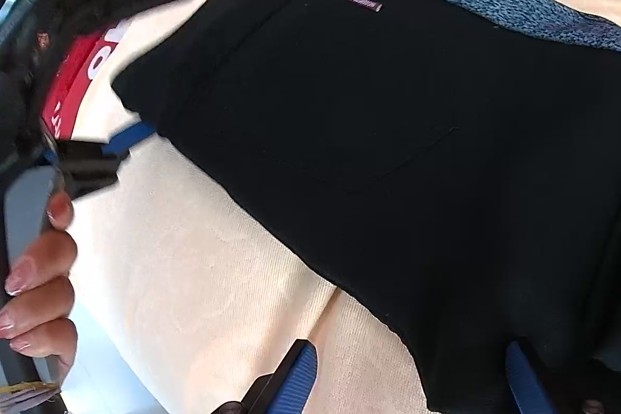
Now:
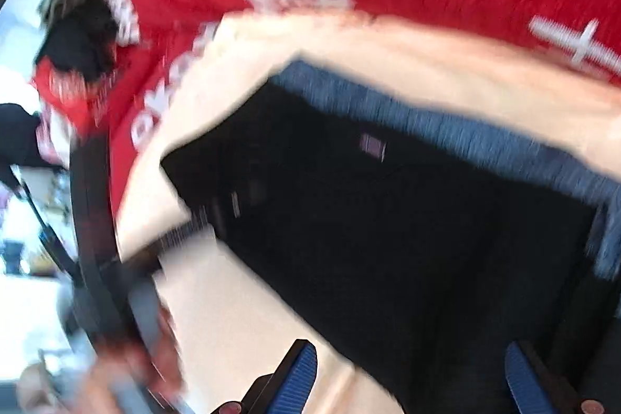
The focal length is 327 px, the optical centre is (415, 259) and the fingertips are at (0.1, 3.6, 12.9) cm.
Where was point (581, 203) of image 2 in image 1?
out of view
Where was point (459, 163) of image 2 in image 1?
[478, 19]
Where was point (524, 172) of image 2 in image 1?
[562, 33]
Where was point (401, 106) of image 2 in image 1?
out of view
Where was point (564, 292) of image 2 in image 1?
out of view
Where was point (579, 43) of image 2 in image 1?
out of view
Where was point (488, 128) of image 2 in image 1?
out of view
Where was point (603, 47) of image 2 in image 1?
out of view
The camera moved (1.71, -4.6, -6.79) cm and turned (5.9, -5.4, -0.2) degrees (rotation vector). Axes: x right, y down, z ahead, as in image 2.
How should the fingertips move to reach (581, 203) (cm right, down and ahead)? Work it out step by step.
Match in image 1: out of view, so can't triangulate
Depth by eye ≈ 17.3 cm
Right of the camera ≈ 9.8 cm
Down from the camera ≈ -3.3 cm
Offset = (right, down, depth) - fingertips = (9.8, -3.3, 17.3) - (0.1, 3.6, 12.9) = (9.7, -6.9, 4.4) cm
If I closed now, would that point be between the fingertips? no
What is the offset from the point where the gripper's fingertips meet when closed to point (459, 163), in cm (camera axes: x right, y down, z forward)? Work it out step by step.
Match in image 1: (478, 19)
Lens distortion: too large to triangulate
Depth by eye ≈ 20.4 cm
Right of the camera ≈ 2.9 cm
Down from the camera ≈ -6.2 cm
Offset = (right, down, depth) - fingertips = (2.9, -6.2, 20.4) - (0.1, 3.6, 12.9) = (2.8, -9.8, 7.5) cm
If I closed now, would that point be between the fingertips? no
